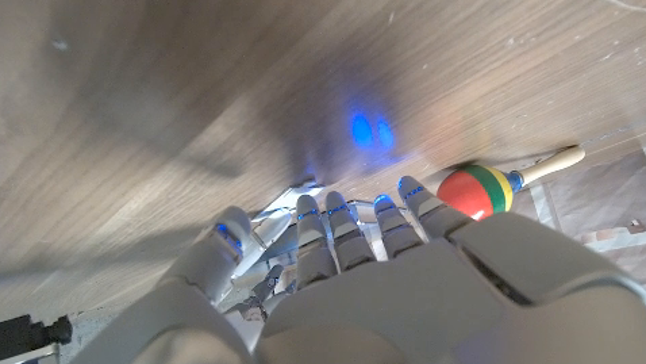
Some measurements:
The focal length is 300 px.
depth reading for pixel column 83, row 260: 10.3 inches
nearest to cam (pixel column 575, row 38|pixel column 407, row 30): Pixel column 407, row 30
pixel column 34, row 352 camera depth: 8.3 inches
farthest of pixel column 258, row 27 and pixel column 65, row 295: Pixel column 65, row 295
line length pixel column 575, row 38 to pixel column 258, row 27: 4.9 inches
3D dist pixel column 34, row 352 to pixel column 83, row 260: 2.6 inches
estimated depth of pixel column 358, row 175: 8.5 inches
